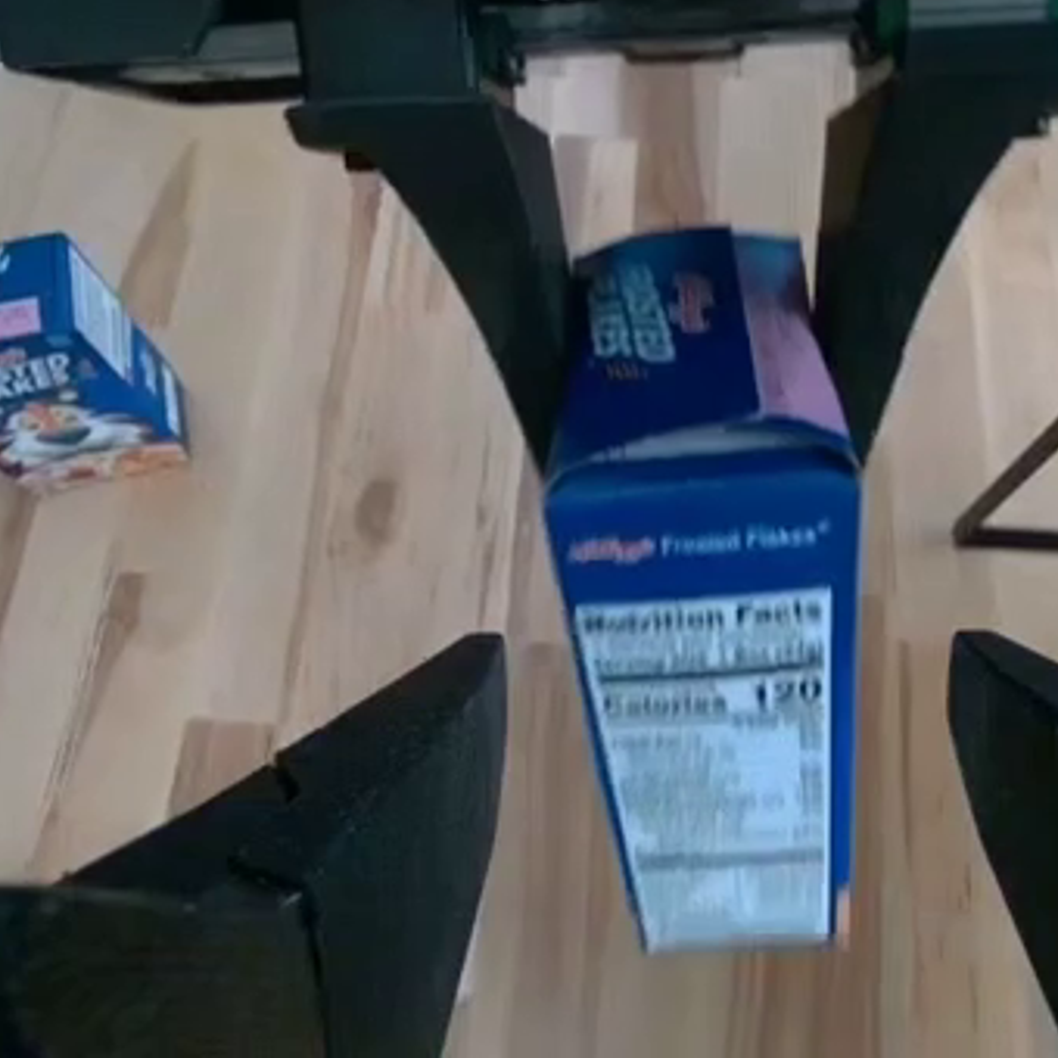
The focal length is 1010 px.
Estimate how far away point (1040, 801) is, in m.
0.085
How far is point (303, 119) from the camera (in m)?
0.131
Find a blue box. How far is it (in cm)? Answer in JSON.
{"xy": [704, 471], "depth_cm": 13.1}
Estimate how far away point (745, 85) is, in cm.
56.7
